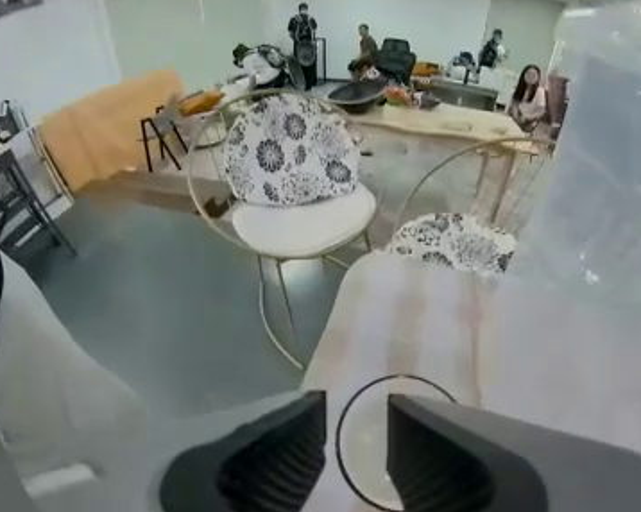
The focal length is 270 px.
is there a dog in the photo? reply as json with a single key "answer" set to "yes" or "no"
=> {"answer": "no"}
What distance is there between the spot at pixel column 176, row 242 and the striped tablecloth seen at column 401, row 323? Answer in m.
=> 1.466
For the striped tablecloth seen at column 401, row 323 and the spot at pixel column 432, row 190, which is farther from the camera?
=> spot at pixel column 432, row 190
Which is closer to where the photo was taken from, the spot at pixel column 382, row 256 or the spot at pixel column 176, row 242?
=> spot at pixel column 382, row 256
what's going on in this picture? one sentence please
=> a gripper reaches over a cloth-covered table in a bright room, with round-framed chairs nearby and a few people around cluttered tables in the back.
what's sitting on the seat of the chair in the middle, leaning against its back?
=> a white cushion with dark flowers
